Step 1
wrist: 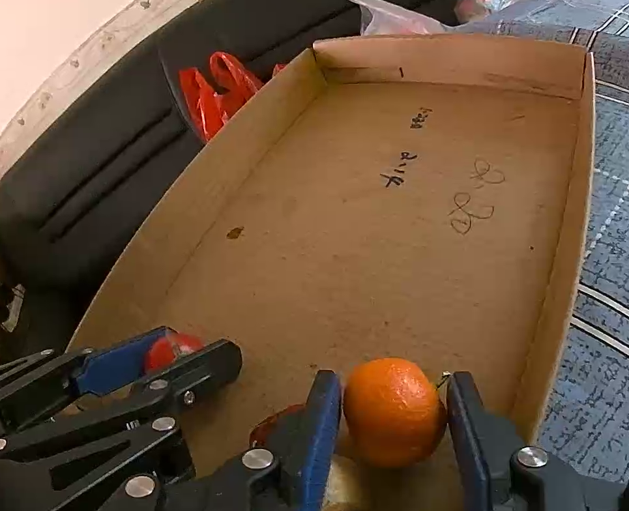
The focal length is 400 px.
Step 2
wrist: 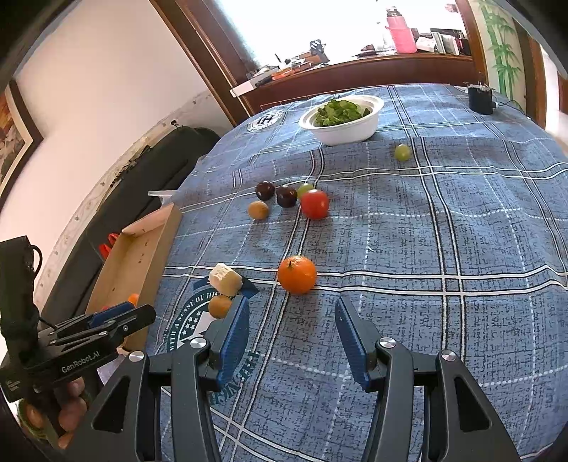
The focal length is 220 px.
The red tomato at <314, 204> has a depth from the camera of 234 mm.
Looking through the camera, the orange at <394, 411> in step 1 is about 100 mm away.
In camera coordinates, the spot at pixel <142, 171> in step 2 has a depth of 1045 mm.
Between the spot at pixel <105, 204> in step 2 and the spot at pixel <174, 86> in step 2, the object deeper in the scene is the spot at pixel <174, 86> in step 2.
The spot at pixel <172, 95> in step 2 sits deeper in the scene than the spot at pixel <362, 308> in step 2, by 993 mm.
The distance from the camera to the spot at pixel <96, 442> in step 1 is 88 mm.
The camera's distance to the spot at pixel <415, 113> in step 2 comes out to 321 mm.
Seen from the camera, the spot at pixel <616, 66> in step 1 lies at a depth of 192 mm.
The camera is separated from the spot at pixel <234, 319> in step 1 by 195 mm.
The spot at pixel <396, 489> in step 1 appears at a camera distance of 119 mm.
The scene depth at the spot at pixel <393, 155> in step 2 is 263 mm.
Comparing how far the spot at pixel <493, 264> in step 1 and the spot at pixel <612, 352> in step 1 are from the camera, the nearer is the spot at pixel <612, 352> in step 1.
